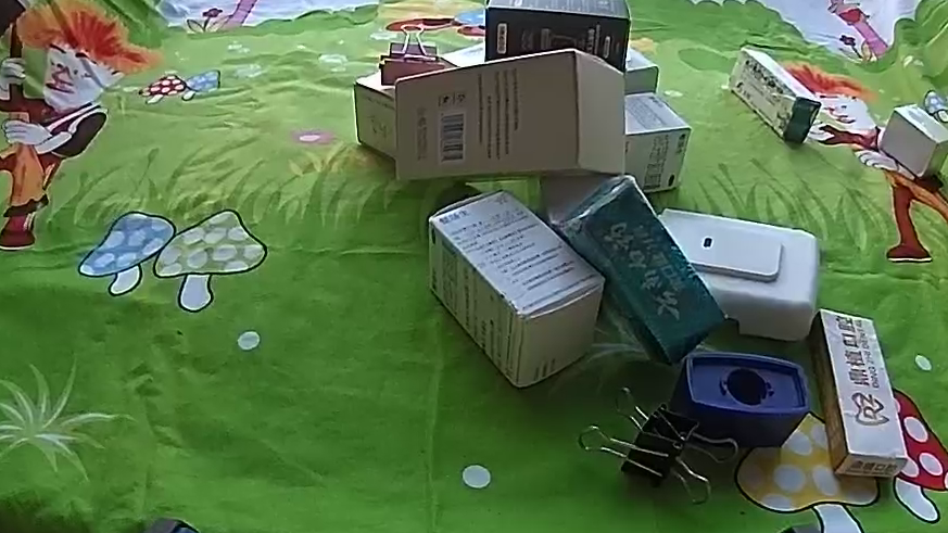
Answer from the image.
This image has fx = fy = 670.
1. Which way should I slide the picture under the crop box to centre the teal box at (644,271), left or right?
left
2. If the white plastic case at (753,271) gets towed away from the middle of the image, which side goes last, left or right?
left
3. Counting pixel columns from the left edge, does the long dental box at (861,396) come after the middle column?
yes
